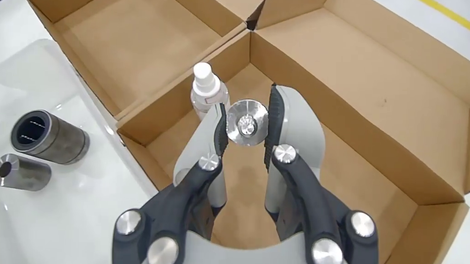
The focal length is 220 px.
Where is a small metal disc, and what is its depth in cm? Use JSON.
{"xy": [246, 128], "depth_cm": 12.6}
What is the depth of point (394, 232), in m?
0.254
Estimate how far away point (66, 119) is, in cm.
31.7
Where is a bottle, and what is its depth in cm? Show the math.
Location: (207, 92)
Opposite edges: (190, 95), (222, 82)
Span in pixels = sqrt((222 - 190)^2 + (95 - 82)^2) = 35 px
Physical span ≈ 3.4 cm
Distance from the camera = focal length * physical span / span in pixels = 220 * 3.4 / 35 = 21.4 cm
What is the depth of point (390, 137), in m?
0.241
